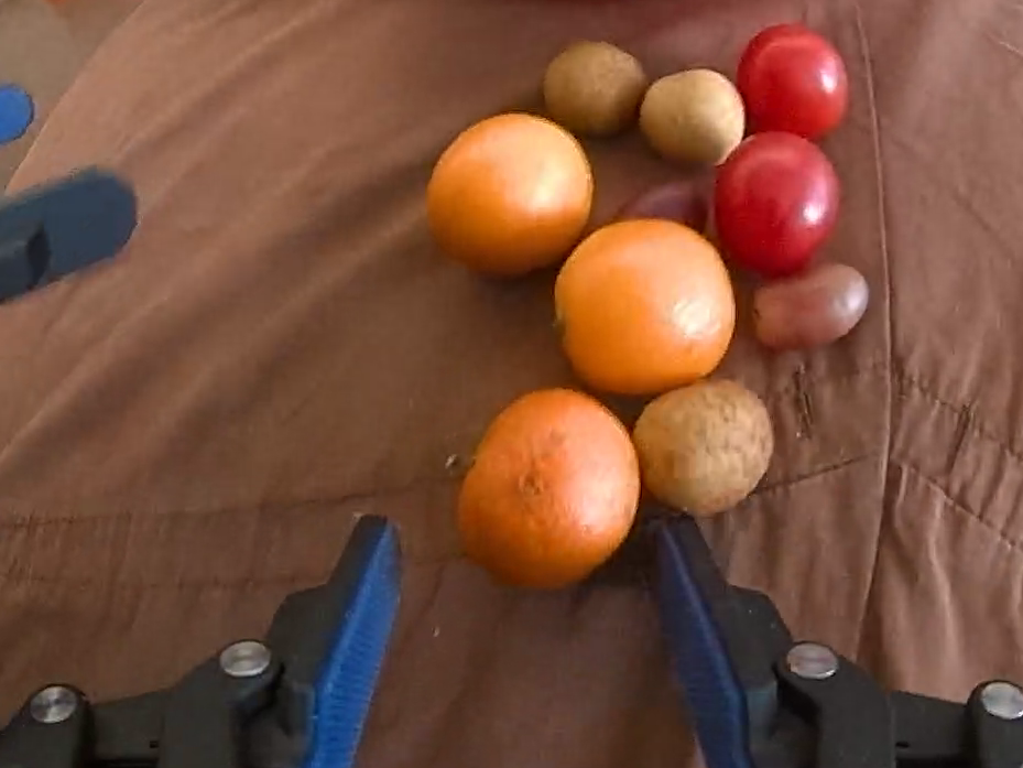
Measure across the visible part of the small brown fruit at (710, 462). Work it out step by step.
Physical span ~ 2.3 cm
Edges: (684, 387), (727, 510)
Span in the image = sqrt((727 - 684)**2 + (510 - 387)**2) = 130 px
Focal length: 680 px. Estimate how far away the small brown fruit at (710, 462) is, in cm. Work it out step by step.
Depth = focal length * physical span / span in the image = 680 * 2.3 / 130 = 12.0 cm
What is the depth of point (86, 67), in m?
0.325
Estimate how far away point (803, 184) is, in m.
0.129
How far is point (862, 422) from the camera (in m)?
0.126
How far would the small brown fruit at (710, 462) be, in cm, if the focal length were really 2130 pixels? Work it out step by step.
Depth = focal length * physical span / span in the image = 2130 * 2.3 / 130 = 37.7 cm
